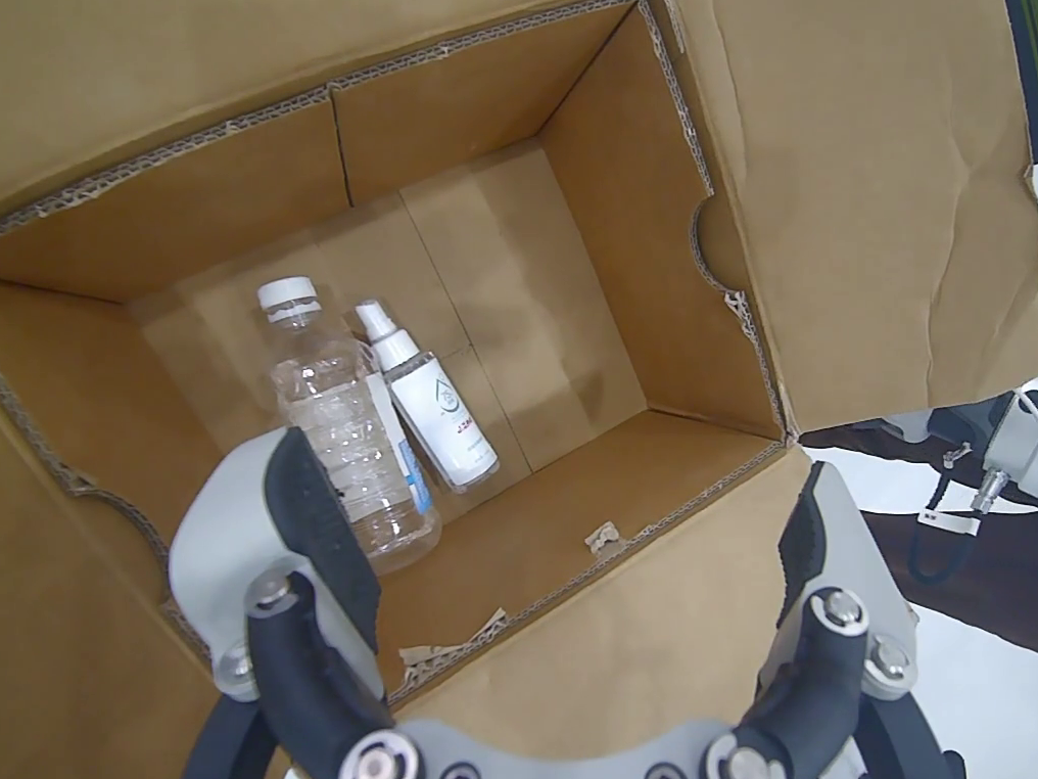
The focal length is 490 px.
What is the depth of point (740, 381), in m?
0.28
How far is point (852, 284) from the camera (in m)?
0.23
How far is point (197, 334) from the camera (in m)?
0.29
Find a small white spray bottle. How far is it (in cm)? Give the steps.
Pixel: (431, 399)
Opposite edges: (365, 300), (478, 482)
Size in the image = √((478 − 365)² + (482 − 300)²) = 214 px
Actual size ≈ 13.8 cm
Depth = focal length × actual size / size in the image = 490 × 13.8 / 214 = 31.6 cm
